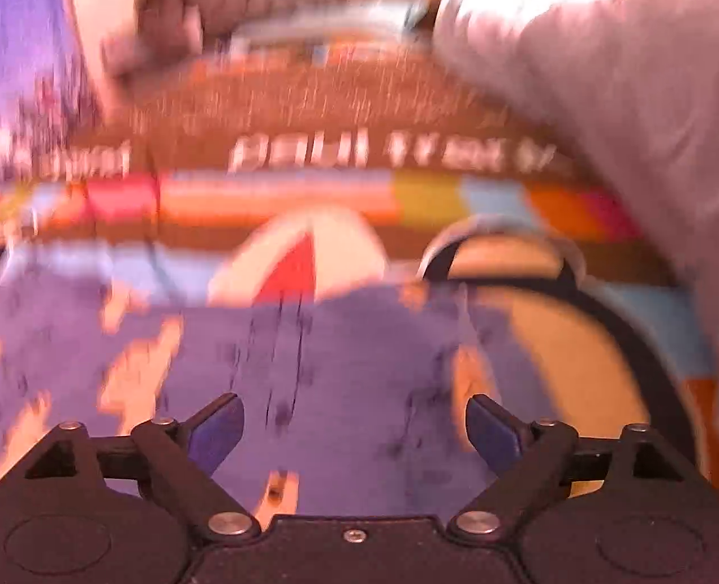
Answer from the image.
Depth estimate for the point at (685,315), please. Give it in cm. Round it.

~23 cm.

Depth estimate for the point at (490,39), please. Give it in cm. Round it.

~63 cm.

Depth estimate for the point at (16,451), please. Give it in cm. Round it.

~17 cm.

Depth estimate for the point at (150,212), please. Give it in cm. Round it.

~40 cm.

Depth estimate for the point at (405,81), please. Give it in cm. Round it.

~76 cm.

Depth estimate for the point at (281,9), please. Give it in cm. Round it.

~123 cm.

